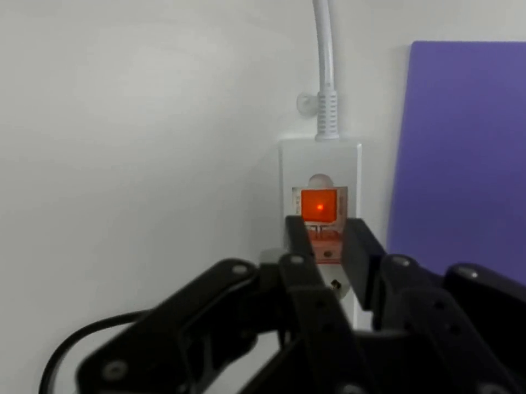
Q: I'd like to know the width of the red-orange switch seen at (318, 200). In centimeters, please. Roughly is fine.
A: 2cm
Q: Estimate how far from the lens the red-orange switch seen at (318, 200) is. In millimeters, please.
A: 238mm
